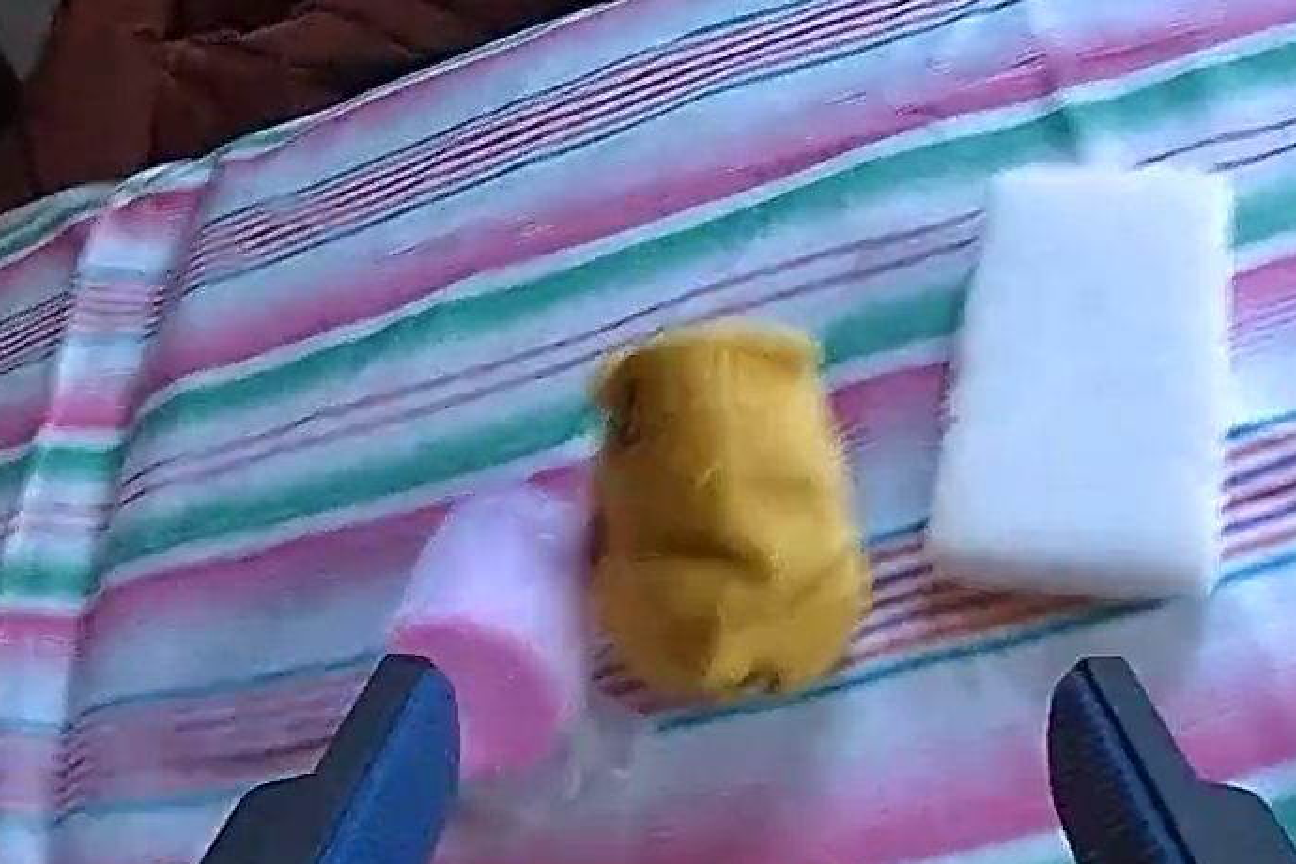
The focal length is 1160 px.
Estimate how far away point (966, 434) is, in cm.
23.2
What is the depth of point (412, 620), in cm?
18.5
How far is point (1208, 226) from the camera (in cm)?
23.7
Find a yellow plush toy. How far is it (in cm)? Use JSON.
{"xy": [729, 532], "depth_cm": 18.9}
